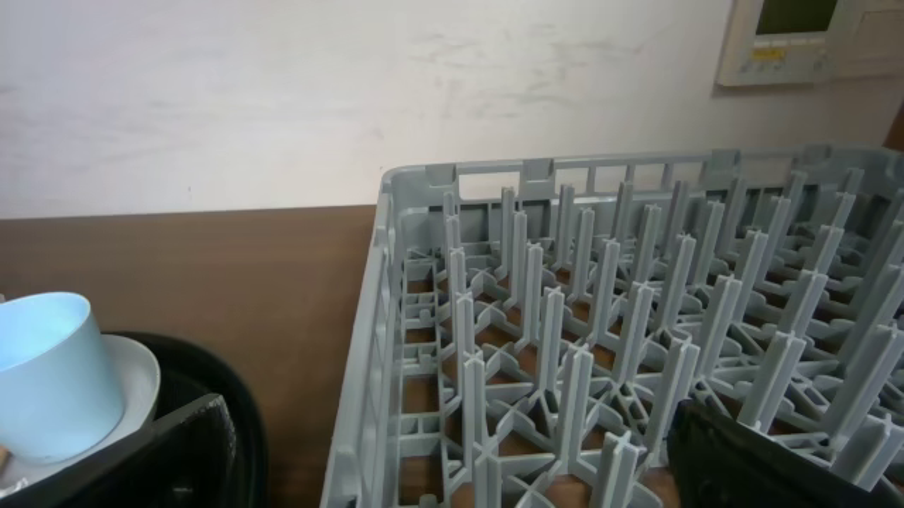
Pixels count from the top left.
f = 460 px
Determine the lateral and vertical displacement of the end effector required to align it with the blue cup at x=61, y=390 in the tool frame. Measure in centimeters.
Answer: The gripper should go 21.7 cm to the left and 10.4 cm down.
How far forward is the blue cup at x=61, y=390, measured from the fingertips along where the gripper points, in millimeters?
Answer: Estimated 125 mm.
